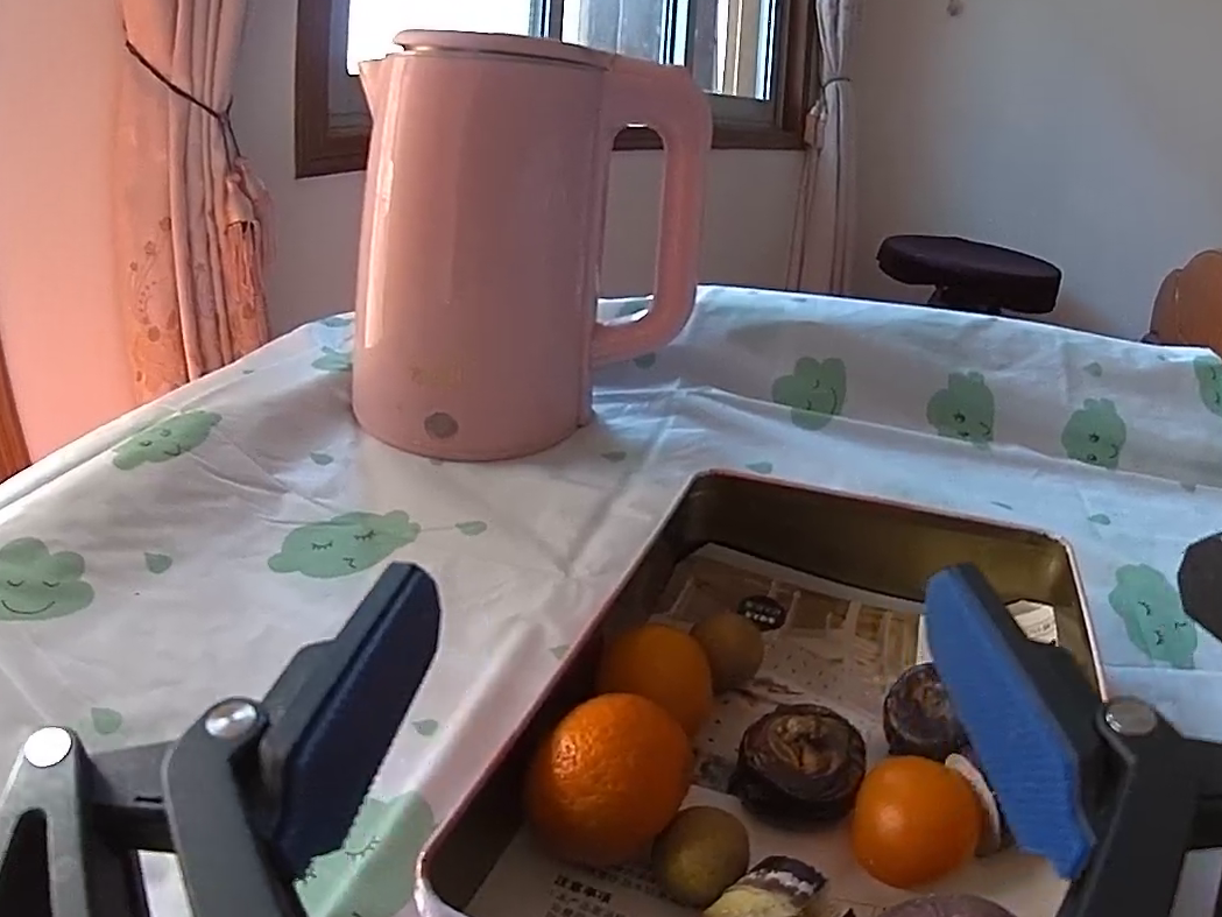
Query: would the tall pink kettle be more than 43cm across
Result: no
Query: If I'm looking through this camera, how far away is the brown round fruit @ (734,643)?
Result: 21.6cm
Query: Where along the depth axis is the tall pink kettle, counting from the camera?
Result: 34.6cm
